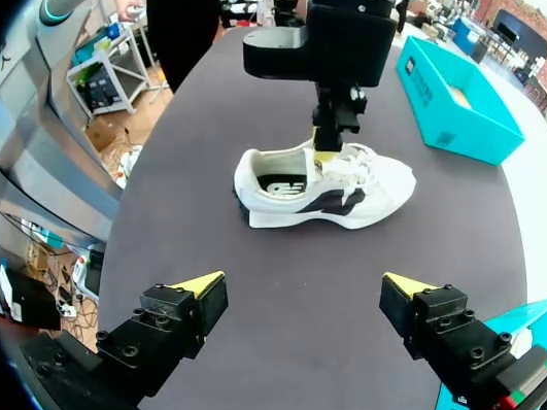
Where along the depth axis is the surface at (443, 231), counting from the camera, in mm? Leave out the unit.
313
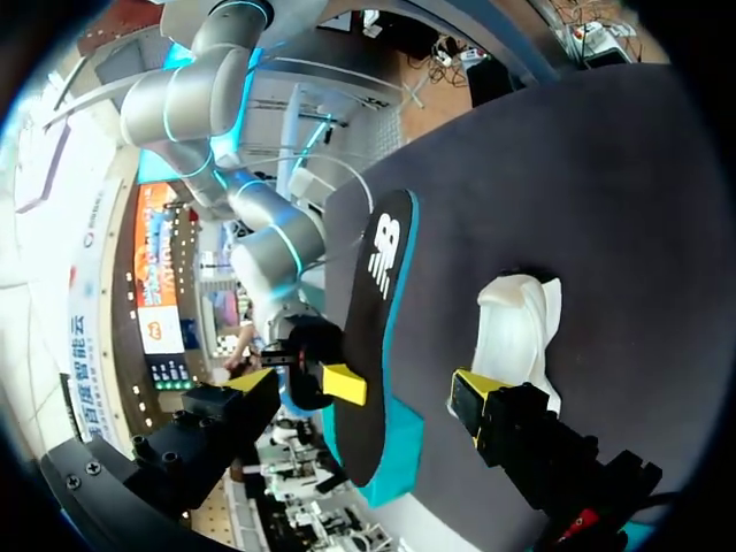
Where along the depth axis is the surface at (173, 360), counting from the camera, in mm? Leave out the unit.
5419
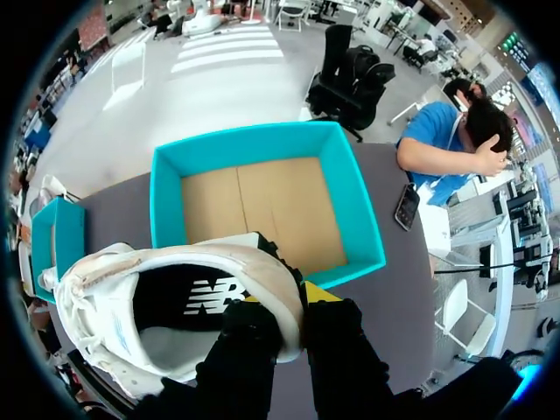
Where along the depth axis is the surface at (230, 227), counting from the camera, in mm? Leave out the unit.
387
